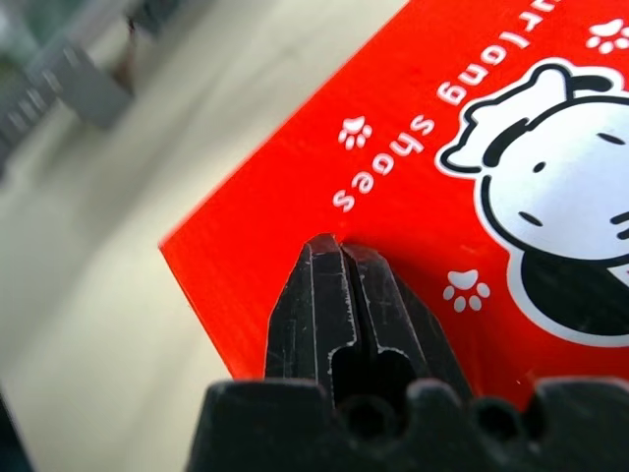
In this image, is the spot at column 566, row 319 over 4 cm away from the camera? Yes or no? yes
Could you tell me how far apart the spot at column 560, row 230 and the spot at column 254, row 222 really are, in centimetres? 8.7
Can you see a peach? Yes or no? no
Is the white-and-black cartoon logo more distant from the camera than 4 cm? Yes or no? yes
